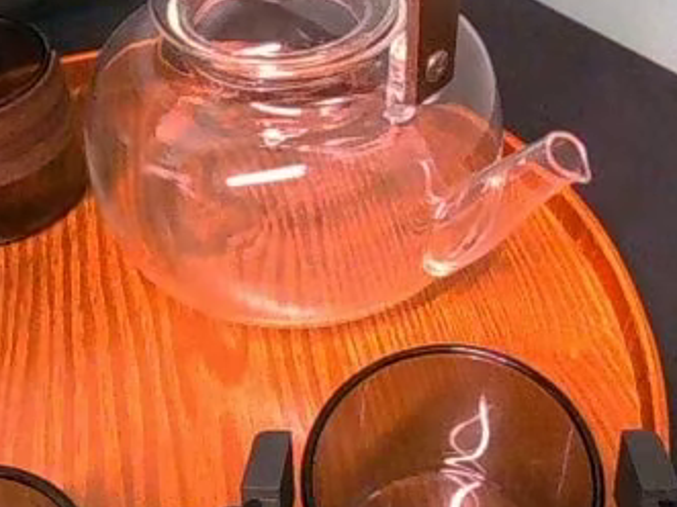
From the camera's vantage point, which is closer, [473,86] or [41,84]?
[473,86]

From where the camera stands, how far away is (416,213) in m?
0.243

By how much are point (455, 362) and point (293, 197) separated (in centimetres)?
7.3

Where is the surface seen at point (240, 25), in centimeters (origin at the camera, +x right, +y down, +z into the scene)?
(-2.9, -6.8, 24.1)

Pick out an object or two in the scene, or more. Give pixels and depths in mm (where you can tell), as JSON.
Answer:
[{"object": "clear glass teapot", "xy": [291, 131]}, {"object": "round wooden tray", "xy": [78, 328], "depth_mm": 286}]

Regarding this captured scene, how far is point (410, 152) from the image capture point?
23.9 cm

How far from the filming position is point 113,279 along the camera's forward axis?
302 mm

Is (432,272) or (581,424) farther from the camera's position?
(432,272)

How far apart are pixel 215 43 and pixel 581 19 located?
262mm

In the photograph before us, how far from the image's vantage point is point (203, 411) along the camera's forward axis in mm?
260

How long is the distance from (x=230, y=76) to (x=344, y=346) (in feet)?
0.317

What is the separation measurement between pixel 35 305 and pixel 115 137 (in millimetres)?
73

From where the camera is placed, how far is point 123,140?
0.845ft

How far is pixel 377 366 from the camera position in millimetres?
189

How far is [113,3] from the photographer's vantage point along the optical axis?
448 mm

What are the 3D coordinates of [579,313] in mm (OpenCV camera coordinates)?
(85, 21, 276)

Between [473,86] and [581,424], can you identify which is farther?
[473,86]

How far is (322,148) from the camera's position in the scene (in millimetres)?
233
